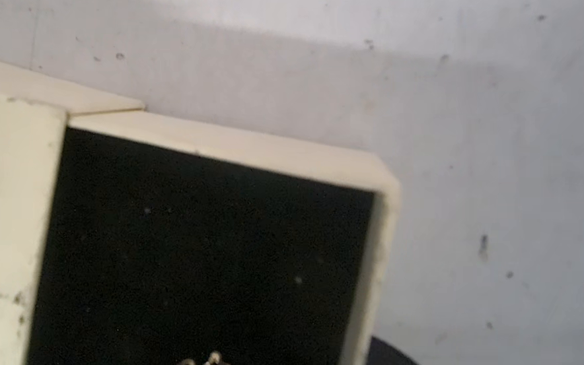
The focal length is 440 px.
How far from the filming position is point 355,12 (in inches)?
3.90

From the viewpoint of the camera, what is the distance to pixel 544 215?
0.103m

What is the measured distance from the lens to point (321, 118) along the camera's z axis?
0.104m

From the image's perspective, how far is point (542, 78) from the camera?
99 millimetres

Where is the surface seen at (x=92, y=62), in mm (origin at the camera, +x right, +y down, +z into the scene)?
(-52, -29, 106)

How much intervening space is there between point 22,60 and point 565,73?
12.5cm

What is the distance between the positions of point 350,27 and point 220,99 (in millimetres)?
32

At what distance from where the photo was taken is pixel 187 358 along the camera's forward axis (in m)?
0.098

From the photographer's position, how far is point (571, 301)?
0.106 metres

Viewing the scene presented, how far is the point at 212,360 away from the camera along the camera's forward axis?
0.319 feet

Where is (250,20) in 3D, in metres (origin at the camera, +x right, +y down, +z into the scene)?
(-0.010, -0.035, 0.101)

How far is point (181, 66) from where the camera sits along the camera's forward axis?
0.104m

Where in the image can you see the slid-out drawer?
(255, 146)

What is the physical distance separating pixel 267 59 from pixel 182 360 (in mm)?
66

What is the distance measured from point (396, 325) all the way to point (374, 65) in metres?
0.054
